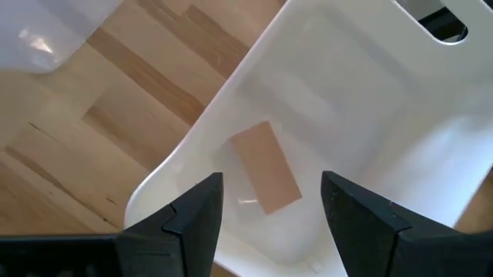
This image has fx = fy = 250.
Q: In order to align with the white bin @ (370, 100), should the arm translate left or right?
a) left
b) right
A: b
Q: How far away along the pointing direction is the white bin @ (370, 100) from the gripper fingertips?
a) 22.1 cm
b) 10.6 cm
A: b
